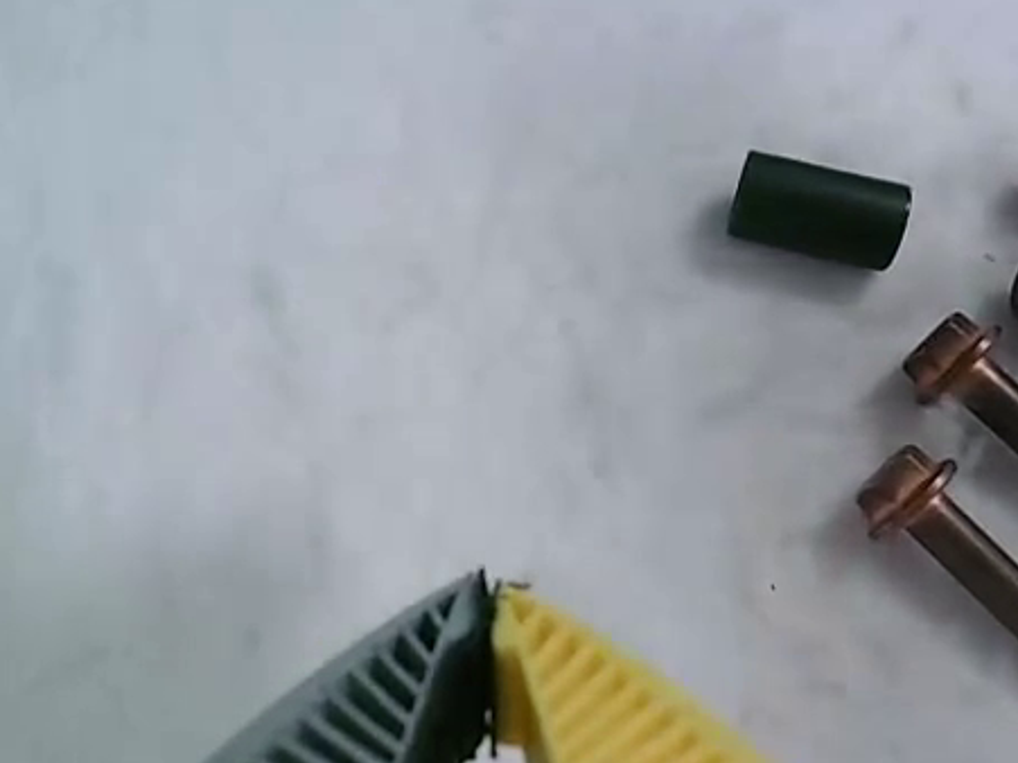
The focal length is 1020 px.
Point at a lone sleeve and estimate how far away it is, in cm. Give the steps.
Pixel: (818, 208)
Opposite edges: (736, 193), (903, 231)
Span in pixels = √((903 − 736)² + (231 − 193)²) = 171 px
True span ≈ 3.1 cm
Distance = focal length × true span ÷ span in pixels = 1020 × 3.1 ÷ 171 = 18.5 cm
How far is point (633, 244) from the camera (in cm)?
19.8
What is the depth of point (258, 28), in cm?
20.9
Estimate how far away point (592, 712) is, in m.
0.107
